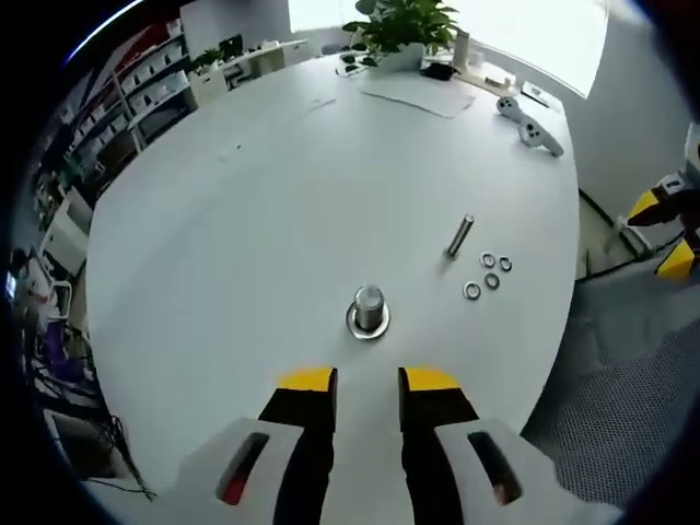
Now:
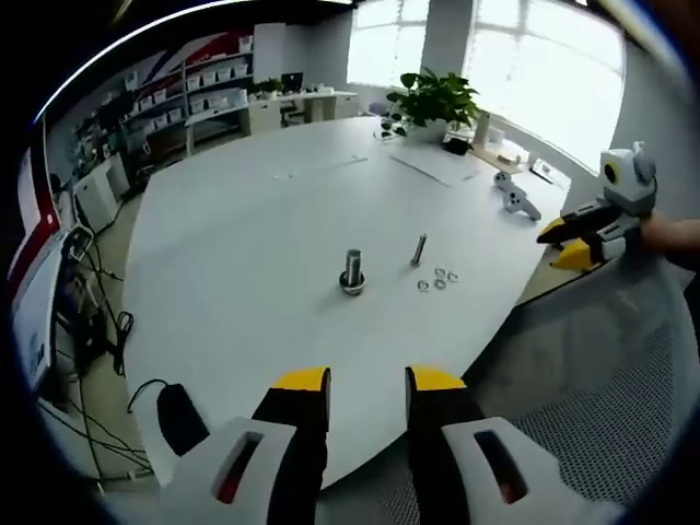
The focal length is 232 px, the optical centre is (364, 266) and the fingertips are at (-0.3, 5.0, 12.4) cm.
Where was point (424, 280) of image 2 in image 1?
[472, 281]
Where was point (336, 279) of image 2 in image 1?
[343, 319]
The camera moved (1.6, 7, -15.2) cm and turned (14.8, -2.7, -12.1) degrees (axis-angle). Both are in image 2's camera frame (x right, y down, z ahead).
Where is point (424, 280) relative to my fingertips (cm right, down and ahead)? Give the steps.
Match in image 1: (472, 281)
Lens distortion: small
Corrected for the turn = (472, 281) rotated by (-14.8, 2.7, 12.1) degrees = (481, 371)
Shift in y = 371 - 280 = 91 px
Pixels from centre = 371 - 266 = 105 px
Depth = (focal length · move down - pixels from centre · move ahead) / shift = (232 · 7 - 105 · (-15.2)) / 91 = (1624 - (-1596)) / 91 = 3220 / 91 = 35.4 cm
Right of the camera ≈ 9.5 cm
Down from the camera ≈ 2.3 cm
From the fingertips = (right, down, depth) - fingertips = (9.5, 2.3, 35.4) - (-0.3, 5.0, 12.4) = (9.8, -2.7, 23.0) cm
Would the fingertips close on that exact spot? no
